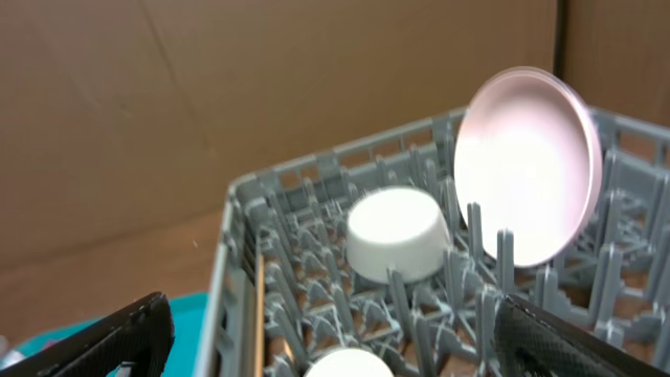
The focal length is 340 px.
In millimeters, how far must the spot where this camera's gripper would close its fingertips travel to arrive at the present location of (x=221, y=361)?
230

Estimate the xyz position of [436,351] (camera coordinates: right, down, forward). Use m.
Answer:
(0.092, 0.144, 0.297)

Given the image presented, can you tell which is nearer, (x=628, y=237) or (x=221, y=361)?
(x=221, y=361)

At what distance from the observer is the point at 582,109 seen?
252 millimetres

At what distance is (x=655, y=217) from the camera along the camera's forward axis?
0.339 m

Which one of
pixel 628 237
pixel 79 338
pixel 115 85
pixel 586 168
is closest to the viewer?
pixel 79 338

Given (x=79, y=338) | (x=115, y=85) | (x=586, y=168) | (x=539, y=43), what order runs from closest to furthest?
(x=79, y=338) < (x=586, y=168) < (x=115, y=85) < (x=539, y=43)

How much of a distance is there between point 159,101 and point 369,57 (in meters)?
0.357

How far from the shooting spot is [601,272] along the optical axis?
27.1cm

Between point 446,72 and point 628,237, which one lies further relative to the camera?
point 446,72

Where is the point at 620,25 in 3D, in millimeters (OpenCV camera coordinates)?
(433, -242, 506)

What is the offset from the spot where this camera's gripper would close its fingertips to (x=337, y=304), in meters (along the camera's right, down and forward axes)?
(0.005, 0.065, 0.197)

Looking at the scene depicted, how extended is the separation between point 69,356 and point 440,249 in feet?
1.025

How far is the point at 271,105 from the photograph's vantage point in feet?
1.931

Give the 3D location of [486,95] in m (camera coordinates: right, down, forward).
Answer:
(0.165, -0.098, 0.361)

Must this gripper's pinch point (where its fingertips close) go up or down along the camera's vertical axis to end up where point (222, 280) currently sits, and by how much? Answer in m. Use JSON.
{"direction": "down", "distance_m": 0.055}

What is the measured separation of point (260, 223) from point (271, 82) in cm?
23.7

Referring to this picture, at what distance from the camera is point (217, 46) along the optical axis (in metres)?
0.533

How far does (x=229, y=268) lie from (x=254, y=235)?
0.162 metres

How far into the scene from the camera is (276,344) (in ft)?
1.201

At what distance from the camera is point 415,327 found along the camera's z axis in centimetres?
24.6

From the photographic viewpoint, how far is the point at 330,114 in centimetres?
61.0

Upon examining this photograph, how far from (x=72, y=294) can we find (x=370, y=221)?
0.517m

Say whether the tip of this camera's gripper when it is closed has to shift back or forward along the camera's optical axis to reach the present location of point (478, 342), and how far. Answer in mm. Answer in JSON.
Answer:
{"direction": "forward", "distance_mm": 193}

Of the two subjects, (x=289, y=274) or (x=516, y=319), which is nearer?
(x=516, y=319)

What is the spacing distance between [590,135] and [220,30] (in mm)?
500

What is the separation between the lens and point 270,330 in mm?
370
